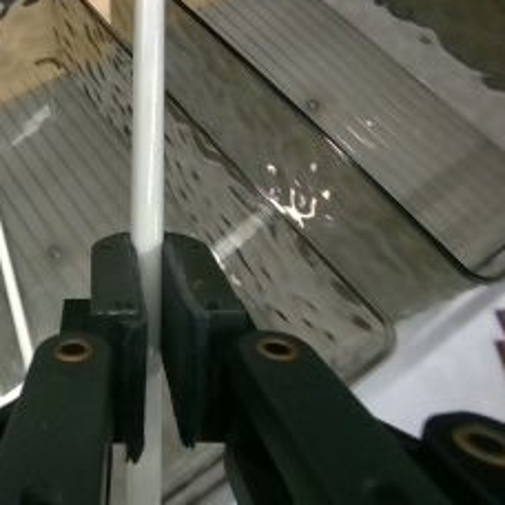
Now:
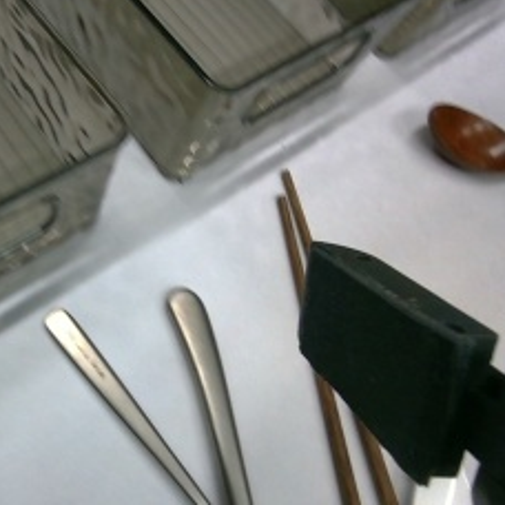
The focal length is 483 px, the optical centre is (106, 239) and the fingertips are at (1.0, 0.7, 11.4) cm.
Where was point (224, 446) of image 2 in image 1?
out of view
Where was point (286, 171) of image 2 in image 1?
[504, 311]
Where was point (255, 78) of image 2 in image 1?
[499, 250]
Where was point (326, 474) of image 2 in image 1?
out of view
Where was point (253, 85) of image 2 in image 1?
[499, 258]
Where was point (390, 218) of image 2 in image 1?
out of view
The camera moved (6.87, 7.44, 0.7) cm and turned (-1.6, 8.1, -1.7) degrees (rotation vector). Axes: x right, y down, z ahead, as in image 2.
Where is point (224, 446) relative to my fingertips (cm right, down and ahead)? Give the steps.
In image 1: out of view, so can't triangulate
Depth by eye ~ 20.8 cm
Right of the camera = (x - centre x) * depth / focal length = (224 - 106) * 20.8 / 483 = 5.1 cm
Down from the camera = (y - centre y) * depth / focal length = (446 - 239) * 20.8 / 483 = 8.9 cm
From the fingertips = (right, down, depth) - fingertips = (5.1, 8.9, 20.8) - (1.0, 0.7, 11.4) = (4.1, 8.2, 9.4) cm
Would closing now pinch that exact spot? no
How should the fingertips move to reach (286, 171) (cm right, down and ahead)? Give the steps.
In image 1: (504, 311)
Lens distortion: small
With the camera's turn undone = (504, 311) rotated by (1.6, -8.1, 1.7) degrees = (398, 301)
Shift in y = 301 - 171 = 130 px
Pixels from centre = 301 - 239 = 62 px
Depth = (focal length * move down - pixels from centre * move ahead) / shift = (483 * 7.44 - 62 * 0.7) / 130 = (3593.52 - 43.4) / 130 = 3550.12 / 130 = 27.3 cm
Right of the camera = (x - centre x) * depth / focal length = (286 - 106) * 27.3 / 483 = 10.2 cm
Down from the camera = (y - centre y) * depth / focal length = (171 - 239) * 27.3 / 483 = -3.8 cm
From the fingertips = (right, down, depth) - fingertips = (10.2, -3.8, 27.3) - (1.0, 0.7, 11.4) = (9.2, -4.5, 15.9) cm
Would closing now pinch that exact spot? no
